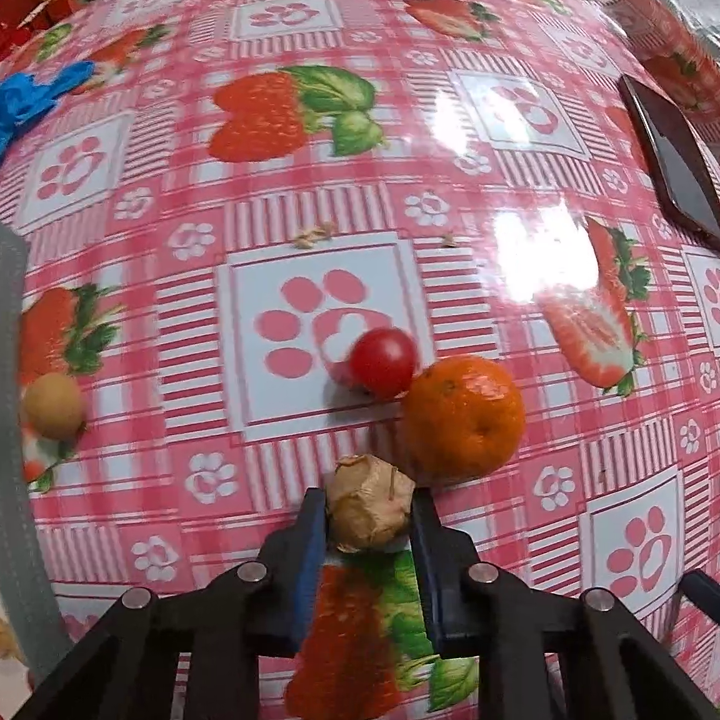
The direct distance between the wrinkled tan fruit at (53, 400) and the tangerine at (463, 409) works out to 14.0 centimeters.
Measured across, the tangerine at (463, 409) comes to 3.7 centimeters.
